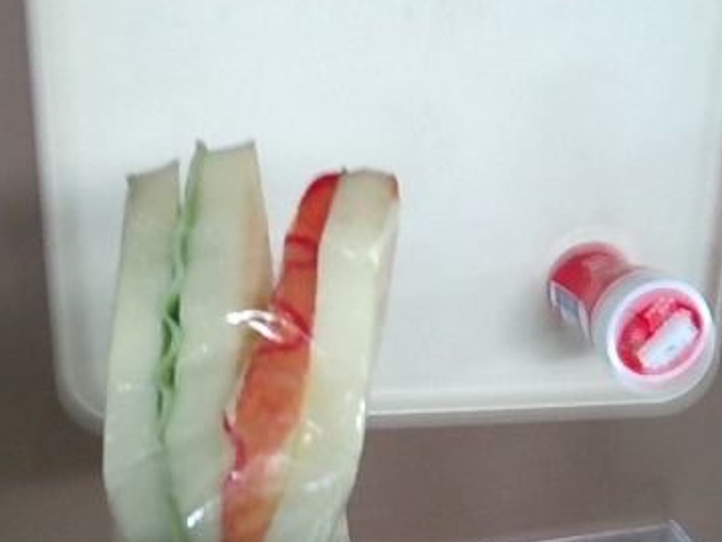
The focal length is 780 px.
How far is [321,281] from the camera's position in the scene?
155 millimetres

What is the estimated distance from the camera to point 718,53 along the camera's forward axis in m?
0.43

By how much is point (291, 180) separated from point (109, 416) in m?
0.28

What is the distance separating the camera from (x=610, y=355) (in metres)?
0.40

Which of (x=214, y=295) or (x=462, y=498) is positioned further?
(x=462, y=498)

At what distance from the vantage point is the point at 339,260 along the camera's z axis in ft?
0.52

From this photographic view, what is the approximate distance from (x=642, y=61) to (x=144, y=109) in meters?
0.27

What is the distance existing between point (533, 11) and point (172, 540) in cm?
35.2

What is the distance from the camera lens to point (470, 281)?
44.6cm

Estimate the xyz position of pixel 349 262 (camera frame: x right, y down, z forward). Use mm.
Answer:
(-2, -2, 157)

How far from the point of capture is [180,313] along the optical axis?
152mm

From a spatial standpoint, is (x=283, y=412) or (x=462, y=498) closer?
(x=283, y=412)

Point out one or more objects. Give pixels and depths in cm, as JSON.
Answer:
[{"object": "wrapped sandwich", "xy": [253, 389], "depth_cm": 14.2}, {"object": "tray", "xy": [396, 127], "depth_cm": 41.5}]

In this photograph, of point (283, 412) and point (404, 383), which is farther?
point (404, 383)

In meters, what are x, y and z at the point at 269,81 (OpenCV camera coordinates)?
(-0.048, -0.098, 0.399)

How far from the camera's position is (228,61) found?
1.292 ft

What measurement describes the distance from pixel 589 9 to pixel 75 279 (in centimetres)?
30.9

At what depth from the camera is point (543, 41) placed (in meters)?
0.41
